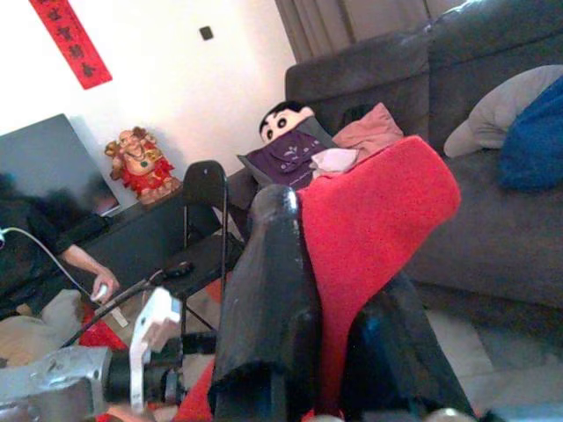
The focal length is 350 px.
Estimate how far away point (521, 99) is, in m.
0.77
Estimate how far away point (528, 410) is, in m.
0.05
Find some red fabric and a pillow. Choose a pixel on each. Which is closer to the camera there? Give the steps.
Red fabric: pixel (62, 22), depth ≈ 144.6 cm
Pillow: pixel (489, 120), depth ≈ 81.5 cm
Compare the depths: 81.5 < 144.6
Closer: pillow
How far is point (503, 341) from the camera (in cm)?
88.9
